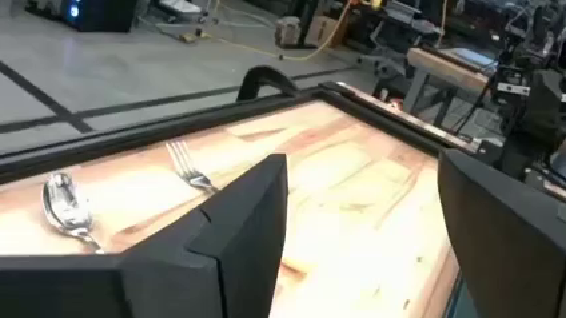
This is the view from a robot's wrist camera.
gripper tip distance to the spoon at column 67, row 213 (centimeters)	31.4
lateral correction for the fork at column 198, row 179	left
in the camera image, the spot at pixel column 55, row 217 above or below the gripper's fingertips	below
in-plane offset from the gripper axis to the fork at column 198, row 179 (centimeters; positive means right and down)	[-14.0, 18.0]
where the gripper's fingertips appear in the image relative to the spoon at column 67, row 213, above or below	above
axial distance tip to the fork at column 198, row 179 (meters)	0.295
